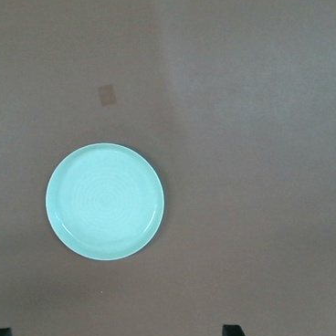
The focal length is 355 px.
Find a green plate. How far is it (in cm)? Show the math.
Location: (106, 202)
Edge pixels: (62, 160), (146, 244)
Apparent size = √((146 - 62)² + (244 - 160)²) = 119 px
Actual size ≈ 18.9 cm
Depth = focal length × actual size / apparent size = 355 × 18.9 / 119 = 56.4 cm
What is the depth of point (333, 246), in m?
0.575
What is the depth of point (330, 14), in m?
0.527
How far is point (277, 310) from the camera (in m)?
0.591
